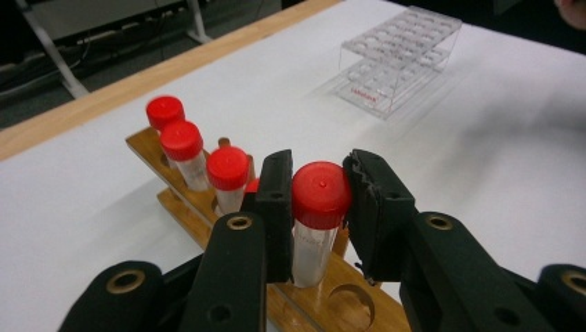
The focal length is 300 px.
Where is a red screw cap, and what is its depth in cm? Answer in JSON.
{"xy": [227, 163], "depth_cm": 14.4}
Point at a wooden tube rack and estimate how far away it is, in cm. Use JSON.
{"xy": [343, 305], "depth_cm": 14.6}
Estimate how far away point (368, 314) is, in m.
0.143
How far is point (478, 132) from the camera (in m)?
0.354
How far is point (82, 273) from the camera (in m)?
0.243
